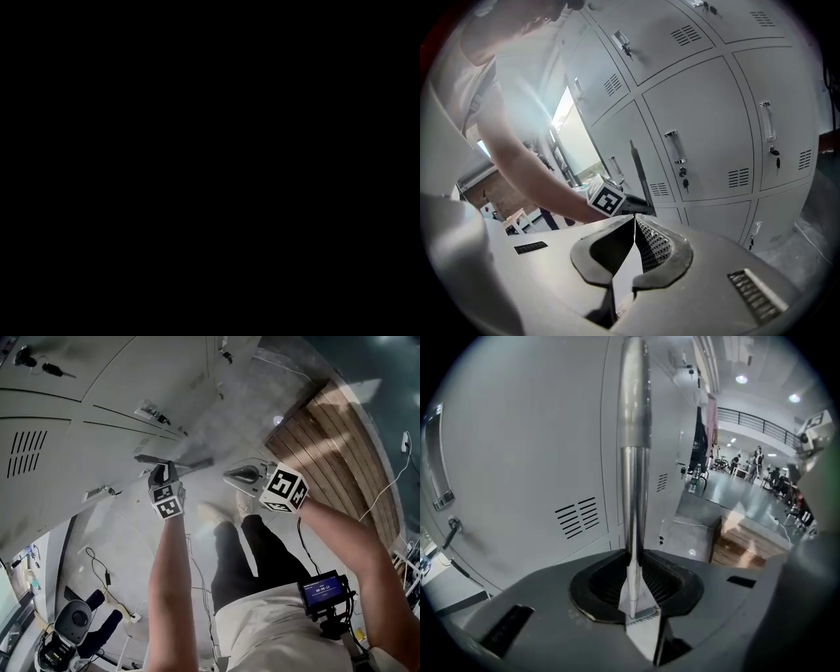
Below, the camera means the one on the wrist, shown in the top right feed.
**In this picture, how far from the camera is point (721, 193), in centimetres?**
~26.4 cm

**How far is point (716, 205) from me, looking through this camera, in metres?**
~0.286 m

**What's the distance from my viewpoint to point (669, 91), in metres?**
~0.228 m

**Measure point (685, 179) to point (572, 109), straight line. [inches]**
~89.4 in

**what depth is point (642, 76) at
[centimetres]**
~23.9 cm

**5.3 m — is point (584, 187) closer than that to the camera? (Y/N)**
Y

